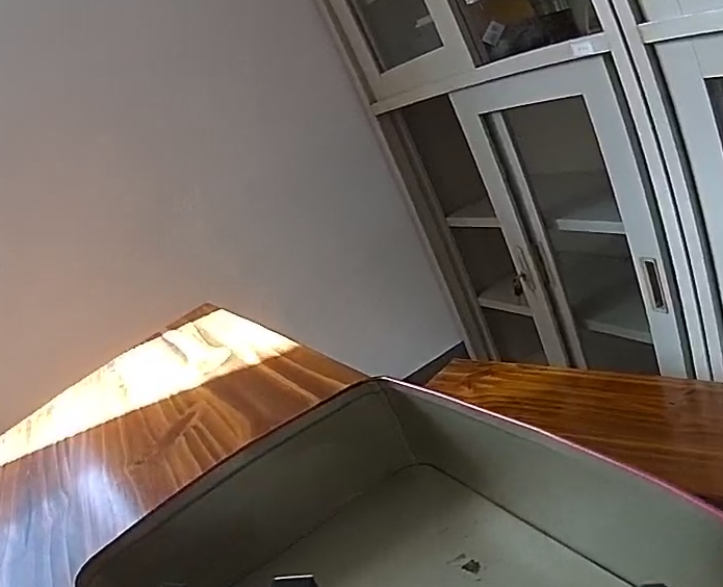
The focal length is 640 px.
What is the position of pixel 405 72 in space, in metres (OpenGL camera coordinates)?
(0.090, 0.502, -1.386)

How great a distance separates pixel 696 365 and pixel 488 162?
0.583m

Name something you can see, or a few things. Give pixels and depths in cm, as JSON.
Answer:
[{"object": "tin", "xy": [234, 502], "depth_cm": 28.7}]

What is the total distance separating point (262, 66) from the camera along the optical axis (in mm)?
1483

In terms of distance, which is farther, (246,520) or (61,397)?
(61,397)

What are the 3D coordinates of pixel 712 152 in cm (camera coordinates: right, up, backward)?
(48.9, 22.4, -80.9)

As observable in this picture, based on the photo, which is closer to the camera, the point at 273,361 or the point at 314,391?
the point at 314,391

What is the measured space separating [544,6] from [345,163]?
0.640 metres

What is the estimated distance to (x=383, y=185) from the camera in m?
1.629

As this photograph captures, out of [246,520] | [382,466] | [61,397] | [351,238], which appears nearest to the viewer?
[246,520]

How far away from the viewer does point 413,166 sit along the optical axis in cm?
162.1

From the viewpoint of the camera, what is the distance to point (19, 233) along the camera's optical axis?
1.294m

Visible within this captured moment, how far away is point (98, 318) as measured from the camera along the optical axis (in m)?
1.374

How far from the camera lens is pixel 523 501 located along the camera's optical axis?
0.243 metres

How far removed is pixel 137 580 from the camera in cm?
26.2

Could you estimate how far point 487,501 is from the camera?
10.65 inches

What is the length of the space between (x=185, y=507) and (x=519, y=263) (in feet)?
3.916

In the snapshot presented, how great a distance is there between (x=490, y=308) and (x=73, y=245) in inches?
41.80
